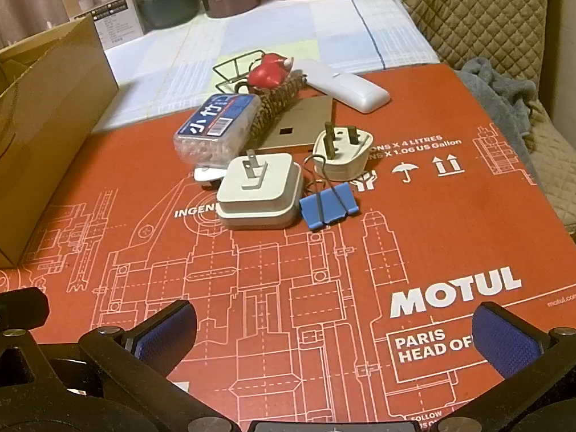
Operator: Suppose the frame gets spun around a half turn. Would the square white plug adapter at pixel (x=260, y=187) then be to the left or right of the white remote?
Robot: right
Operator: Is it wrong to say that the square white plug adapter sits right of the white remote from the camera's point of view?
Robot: yes
